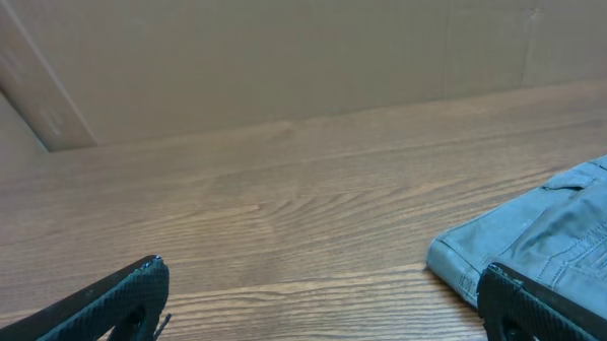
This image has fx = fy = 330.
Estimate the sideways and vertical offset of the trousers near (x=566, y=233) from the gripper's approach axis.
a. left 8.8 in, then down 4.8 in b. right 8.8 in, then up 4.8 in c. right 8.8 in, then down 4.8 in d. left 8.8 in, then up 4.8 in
c. right 8.8 in, then down 4.8 in
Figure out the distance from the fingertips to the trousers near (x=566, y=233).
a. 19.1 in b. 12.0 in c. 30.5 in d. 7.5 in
b. 12.0 in
